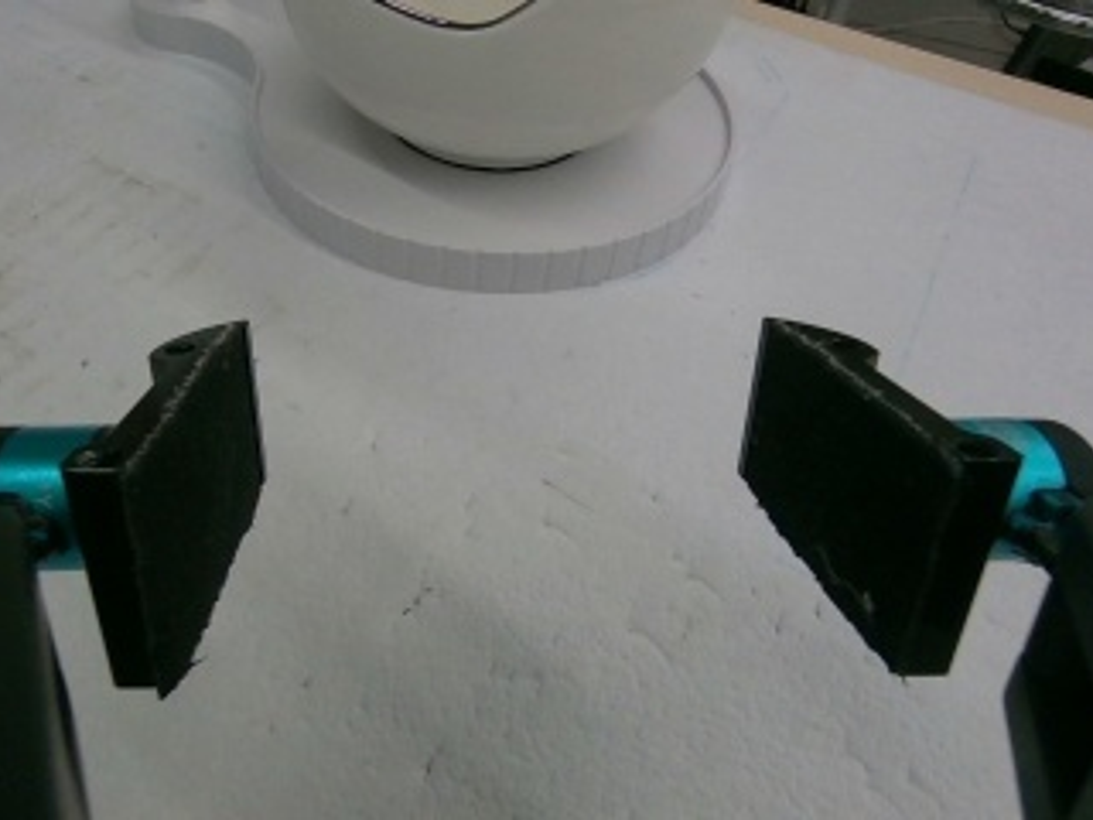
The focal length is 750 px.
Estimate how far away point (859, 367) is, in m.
0.092
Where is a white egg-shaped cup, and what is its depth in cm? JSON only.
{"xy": [507, 80], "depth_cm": 18.7}
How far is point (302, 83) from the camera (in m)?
0.260
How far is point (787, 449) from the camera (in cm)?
10.2
